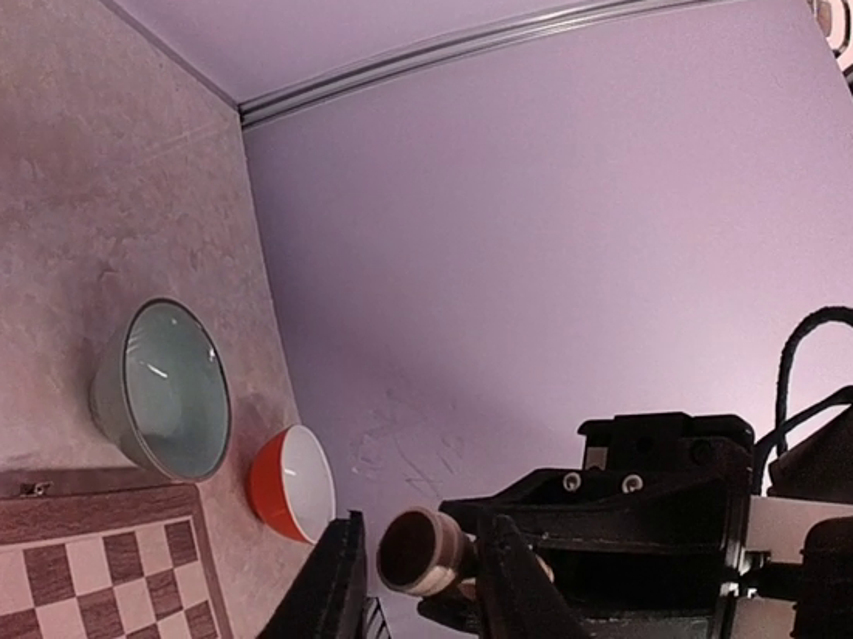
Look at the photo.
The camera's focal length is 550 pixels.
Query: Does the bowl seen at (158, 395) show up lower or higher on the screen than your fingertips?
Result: higher
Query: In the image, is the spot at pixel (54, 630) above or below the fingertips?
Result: below
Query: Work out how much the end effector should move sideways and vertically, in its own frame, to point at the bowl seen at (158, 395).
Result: left by 17.7cm, down by 14.4cm
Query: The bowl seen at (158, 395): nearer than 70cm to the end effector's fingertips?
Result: yes
